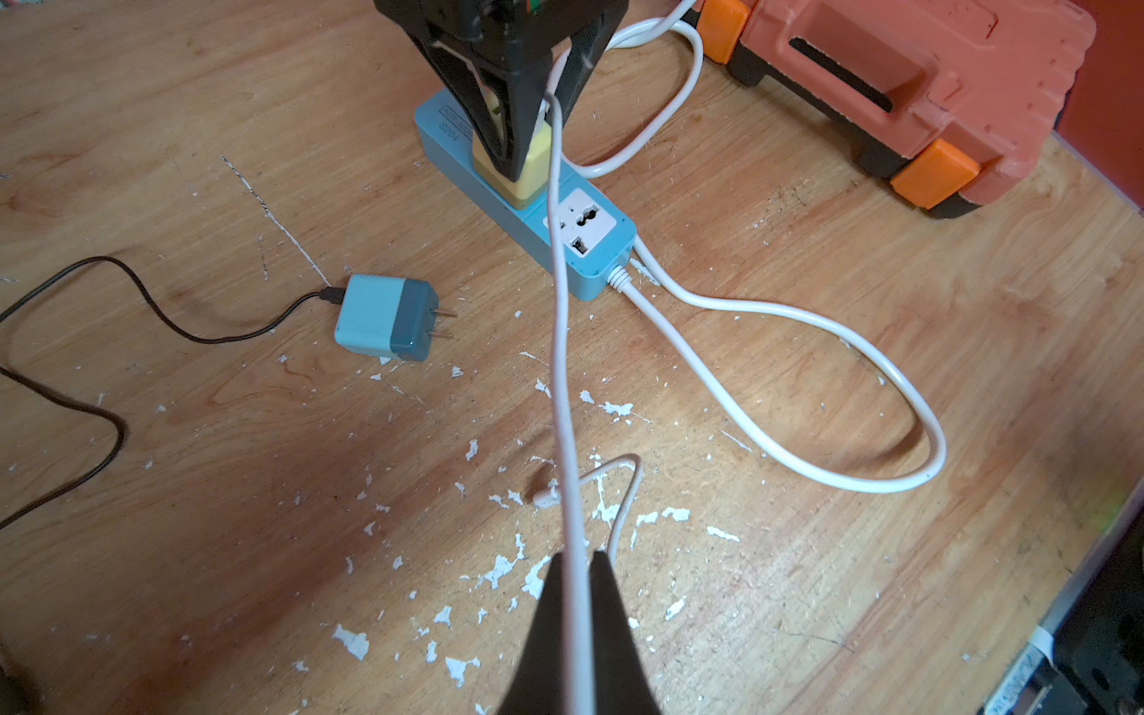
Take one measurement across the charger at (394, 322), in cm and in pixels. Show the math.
True span: about 4.2 cm
Opposite edges: (388, 357), (402, 278)
Apparent span = sqrt((402 - 388)^2 + (357 - 278)^2) = 80 px
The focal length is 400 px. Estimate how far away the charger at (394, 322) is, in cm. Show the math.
Distance from the camera = focal length * true span / apparent span = 400 * 4.2 / 80 = 21.0 cm
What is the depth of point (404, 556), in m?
0.21
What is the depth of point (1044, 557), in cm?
24.2
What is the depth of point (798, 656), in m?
0.22
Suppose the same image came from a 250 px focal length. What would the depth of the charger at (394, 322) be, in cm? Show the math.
Distance from the camera = focal length * true span / apparent span = 250 * 4.2 / 80 = 13.1 cm
